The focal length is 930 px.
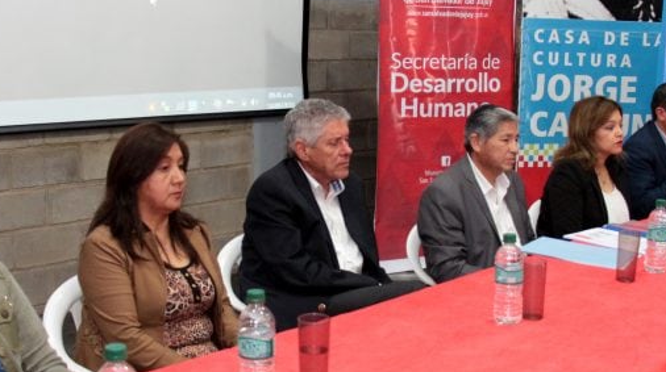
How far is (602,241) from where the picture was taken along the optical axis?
10.3 feet

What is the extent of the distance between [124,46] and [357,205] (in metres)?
1.34

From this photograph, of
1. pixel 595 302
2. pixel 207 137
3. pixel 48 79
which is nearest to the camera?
pixel 595 302

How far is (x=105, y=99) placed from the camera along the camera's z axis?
3.83 m

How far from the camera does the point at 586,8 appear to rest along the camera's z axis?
4.96m

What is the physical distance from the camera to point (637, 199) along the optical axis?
13.1ft

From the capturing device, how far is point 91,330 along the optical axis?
2.40 metres

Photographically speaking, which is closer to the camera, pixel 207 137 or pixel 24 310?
pixel 24 310

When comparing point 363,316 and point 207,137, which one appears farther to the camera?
point 207,137

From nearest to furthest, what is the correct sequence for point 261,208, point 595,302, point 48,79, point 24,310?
point 24,310
point 595,302
point 261,208
point 48,79

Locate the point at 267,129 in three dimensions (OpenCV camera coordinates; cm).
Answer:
(-32, -28, 451)

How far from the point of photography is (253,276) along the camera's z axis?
302cm

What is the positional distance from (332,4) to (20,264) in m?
2.09

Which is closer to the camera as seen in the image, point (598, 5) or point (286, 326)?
point (286, 326)

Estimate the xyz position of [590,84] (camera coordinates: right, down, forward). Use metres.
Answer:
(1.37, -0.54, 5.01)

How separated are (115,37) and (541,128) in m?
2.29

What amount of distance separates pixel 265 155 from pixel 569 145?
60.1 inches

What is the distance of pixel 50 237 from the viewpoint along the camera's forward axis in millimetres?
3770

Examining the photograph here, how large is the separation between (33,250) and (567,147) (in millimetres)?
2174

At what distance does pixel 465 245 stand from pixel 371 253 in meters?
0.32

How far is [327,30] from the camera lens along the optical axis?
15.7 feet

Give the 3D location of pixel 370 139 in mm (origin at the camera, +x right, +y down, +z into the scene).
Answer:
(204, -251, 5087)

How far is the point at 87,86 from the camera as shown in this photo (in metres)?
3.77
